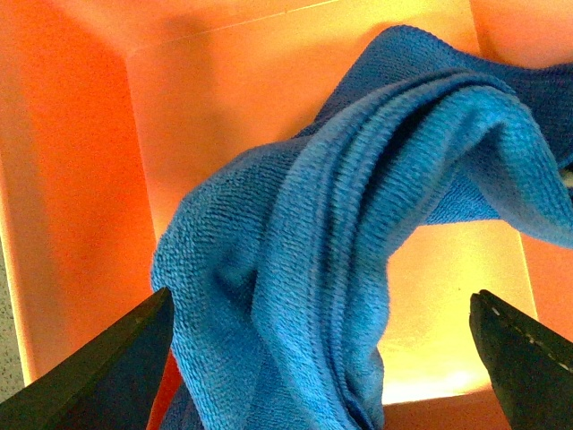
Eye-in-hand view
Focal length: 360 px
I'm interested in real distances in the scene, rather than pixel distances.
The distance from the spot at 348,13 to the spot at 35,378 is 250 mm.
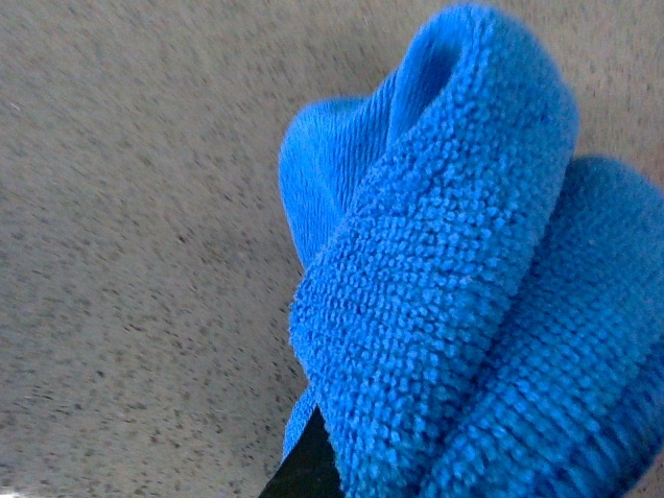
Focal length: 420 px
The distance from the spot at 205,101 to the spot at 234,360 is 138 mm.
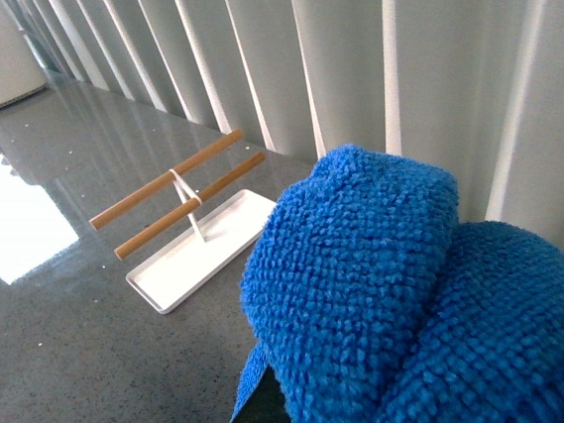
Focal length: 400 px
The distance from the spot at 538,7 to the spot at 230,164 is 589 mm.
